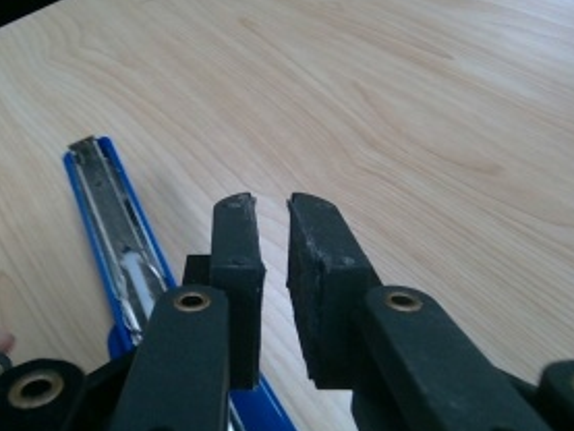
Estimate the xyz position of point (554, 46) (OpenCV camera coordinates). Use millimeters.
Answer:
(156, -100, 282)

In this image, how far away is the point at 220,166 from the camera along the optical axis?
24.6cm

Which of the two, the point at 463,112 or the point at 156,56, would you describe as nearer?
the point at 463,112

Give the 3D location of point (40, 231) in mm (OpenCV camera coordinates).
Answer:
(-130, 8, 224)

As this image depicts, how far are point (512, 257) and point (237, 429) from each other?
132 millimetres

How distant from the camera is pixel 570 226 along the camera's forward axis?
20.6cm

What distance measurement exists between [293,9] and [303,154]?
0.152 m

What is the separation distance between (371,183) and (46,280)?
167 mm

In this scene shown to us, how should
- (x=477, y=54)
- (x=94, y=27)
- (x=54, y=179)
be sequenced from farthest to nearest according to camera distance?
1. (x=94, y=27)
2. (x=477, y=54)
3. (x=54, y=179)

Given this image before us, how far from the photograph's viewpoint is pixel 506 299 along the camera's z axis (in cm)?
18.9

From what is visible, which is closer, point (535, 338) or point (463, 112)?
point (535, 338)

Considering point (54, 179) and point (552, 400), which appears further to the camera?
point (54, 179)

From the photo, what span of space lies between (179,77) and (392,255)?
0.187 m

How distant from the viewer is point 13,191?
0.242 metres

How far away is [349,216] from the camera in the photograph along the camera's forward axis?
0.721 feet

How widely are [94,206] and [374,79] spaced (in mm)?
182

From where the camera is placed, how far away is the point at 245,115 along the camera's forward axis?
270 millimetres

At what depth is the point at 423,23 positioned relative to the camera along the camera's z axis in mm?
309

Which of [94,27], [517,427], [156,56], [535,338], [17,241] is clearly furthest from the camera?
[94,27]

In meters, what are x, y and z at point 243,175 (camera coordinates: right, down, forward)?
(-0.024, -0.022, 0.241)

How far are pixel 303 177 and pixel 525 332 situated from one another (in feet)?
0.385

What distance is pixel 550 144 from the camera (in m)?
0.236

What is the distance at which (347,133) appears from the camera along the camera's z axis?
0.831 ft
